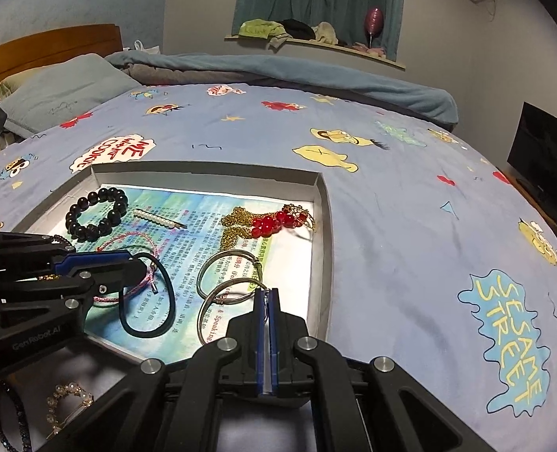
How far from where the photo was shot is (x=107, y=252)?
125 millimetres

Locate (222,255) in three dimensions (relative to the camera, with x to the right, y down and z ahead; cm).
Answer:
(-4.3, 2.2, 18.0)

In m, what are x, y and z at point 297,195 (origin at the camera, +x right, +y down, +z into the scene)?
(0.018, -0.030, 0.237)

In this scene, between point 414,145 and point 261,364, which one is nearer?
point 261,364

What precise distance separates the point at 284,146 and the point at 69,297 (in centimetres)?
35.3

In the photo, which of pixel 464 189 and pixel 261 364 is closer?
pixel 261 364

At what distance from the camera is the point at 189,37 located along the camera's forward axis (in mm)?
1673

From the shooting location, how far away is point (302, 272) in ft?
0.554

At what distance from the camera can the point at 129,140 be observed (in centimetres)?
37.2

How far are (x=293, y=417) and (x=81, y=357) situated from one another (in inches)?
5.09

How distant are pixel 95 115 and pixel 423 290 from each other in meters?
0.860

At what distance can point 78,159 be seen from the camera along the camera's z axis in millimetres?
317

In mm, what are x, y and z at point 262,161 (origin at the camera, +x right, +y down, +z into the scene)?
(-21, -87, 320)

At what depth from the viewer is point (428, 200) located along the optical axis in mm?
288

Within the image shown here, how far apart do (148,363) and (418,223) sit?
0.272m

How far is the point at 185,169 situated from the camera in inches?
9.41

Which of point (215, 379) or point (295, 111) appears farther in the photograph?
point (295, 111)

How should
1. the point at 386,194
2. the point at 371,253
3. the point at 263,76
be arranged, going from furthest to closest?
the point at 263,76 > the point at 386,194 > the point at 371,253

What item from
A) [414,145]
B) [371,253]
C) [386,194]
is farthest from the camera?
[414,145]

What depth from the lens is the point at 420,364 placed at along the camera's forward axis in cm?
11.6

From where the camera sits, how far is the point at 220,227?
0.676ft

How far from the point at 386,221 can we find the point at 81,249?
0.304m

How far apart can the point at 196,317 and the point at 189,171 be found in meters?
0.160
